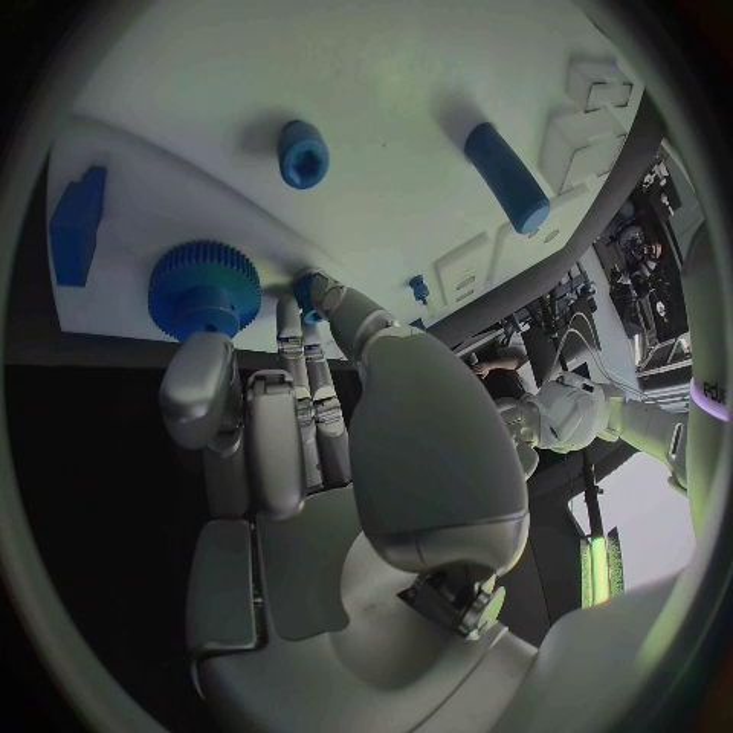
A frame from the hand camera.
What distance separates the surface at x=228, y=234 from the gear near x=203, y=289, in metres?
0.023m
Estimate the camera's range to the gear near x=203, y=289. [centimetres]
7.6cm
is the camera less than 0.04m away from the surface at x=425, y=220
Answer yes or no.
no
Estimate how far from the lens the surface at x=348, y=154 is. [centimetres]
5.8cm
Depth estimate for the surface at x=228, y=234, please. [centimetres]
7.4cm
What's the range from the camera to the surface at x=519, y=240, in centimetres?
15.2cm
